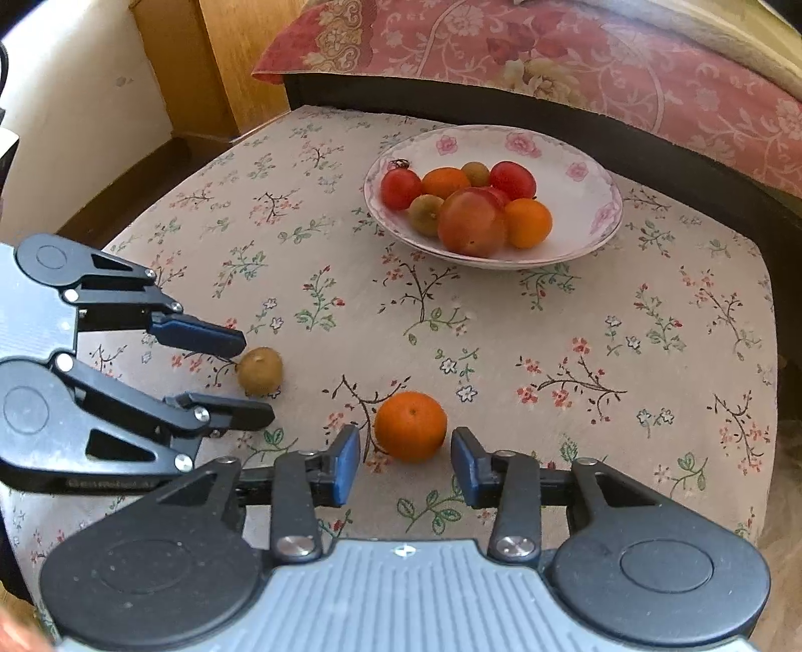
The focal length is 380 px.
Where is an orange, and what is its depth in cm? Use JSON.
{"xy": [410, 422], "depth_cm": 13.9}
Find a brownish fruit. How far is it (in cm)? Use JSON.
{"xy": [260, 370], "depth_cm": 18.1}
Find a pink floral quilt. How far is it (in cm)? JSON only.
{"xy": [577, 55], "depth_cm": 22.7}
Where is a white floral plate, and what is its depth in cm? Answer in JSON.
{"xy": [580, 193], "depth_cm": 24.3}
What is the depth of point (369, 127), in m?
0.367
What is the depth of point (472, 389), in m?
0.187
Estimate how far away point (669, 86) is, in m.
0.192
